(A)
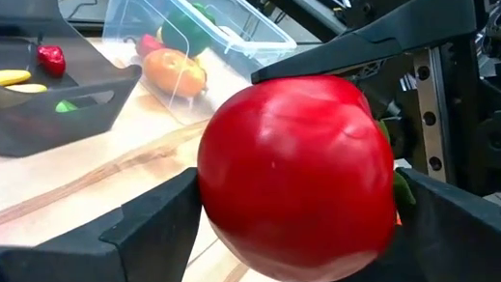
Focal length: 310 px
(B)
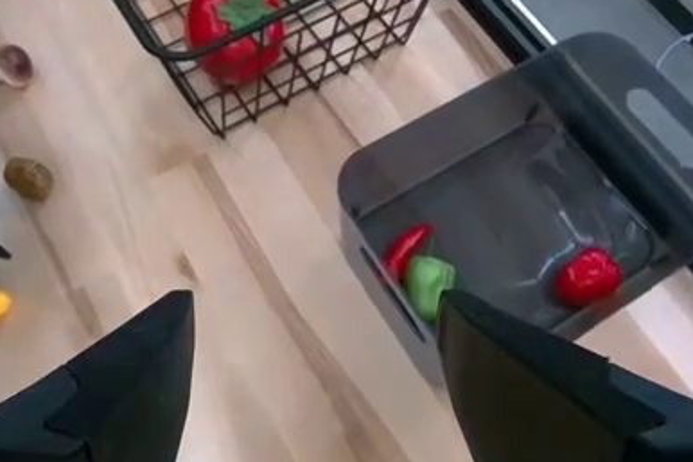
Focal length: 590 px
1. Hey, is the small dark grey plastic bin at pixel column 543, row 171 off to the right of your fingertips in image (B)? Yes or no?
yes
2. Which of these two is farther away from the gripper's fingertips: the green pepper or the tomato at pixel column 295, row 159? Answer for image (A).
the green pepper
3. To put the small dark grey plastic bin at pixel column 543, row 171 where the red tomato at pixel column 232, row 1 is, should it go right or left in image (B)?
left
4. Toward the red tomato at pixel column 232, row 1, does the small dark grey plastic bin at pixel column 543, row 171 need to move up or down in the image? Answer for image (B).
up
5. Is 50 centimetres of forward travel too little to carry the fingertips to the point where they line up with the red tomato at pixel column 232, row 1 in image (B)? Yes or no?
no
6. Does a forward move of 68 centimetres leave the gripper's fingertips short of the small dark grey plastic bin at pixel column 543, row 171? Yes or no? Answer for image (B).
no
